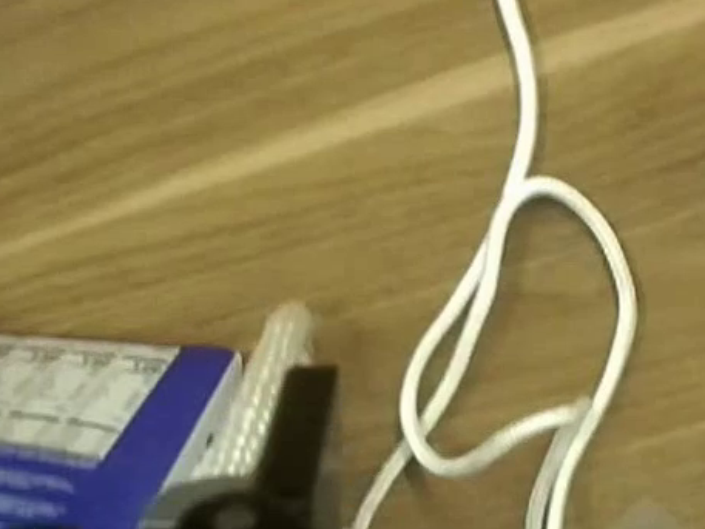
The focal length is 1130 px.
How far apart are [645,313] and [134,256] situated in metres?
0.201

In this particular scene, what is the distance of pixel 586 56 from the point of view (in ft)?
1.342

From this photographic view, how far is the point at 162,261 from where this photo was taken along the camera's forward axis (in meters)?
0.449

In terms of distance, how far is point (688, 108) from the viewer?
0.411 metres

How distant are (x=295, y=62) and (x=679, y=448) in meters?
0.216

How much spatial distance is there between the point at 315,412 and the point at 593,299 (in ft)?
1.012

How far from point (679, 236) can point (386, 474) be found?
15.1cm

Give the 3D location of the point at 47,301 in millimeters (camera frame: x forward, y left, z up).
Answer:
(460, 121, -15)

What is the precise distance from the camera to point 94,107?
43.4cm

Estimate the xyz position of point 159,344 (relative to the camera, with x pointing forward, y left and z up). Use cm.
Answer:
(45.9, 7.6, -3.2)

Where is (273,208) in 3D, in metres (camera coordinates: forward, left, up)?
(0.438, 0.030, 0.021)

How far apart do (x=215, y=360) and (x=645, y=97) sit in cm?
18.9

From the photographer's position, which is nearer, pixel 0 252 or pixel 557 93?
pixel 557 93

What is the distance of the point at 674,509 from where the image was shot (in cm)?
46.0

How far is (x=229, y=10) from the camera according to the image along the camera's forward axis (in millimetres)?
418

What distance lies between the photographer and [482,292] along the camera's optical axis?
1.410 ft

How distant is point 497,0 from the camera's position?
0.405 m

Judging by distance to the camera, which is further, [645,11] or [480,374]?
[480,374]

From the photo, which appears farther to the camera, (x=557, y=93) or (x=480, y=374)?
(x=480, y=374)

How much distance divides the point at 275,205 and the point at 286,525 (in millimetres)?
327

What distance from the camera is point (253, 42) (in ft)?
1.379
